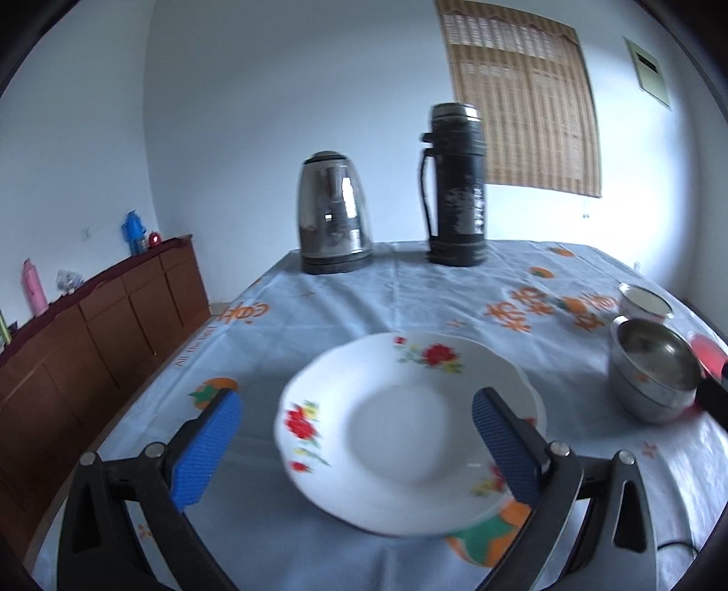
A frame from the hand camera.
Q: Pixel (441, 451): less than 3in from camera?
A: No.
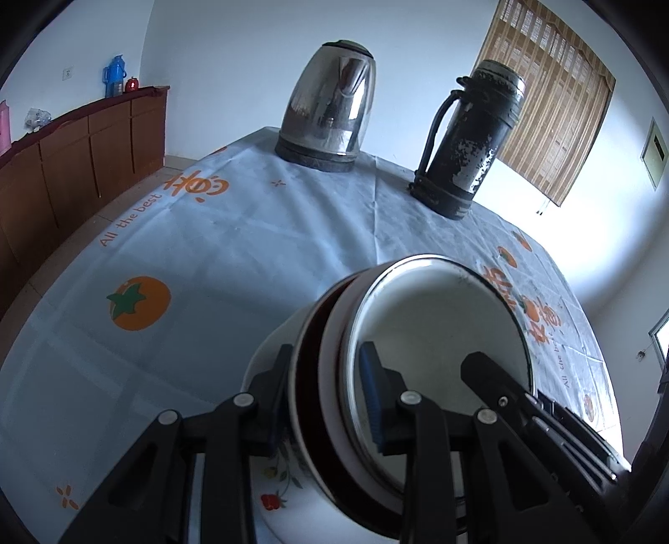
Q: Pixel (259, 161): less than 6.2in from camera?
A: No.
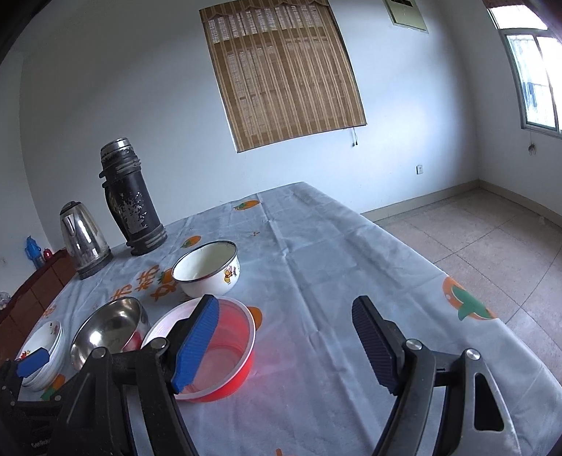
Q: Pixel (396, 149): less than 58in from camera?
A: No.
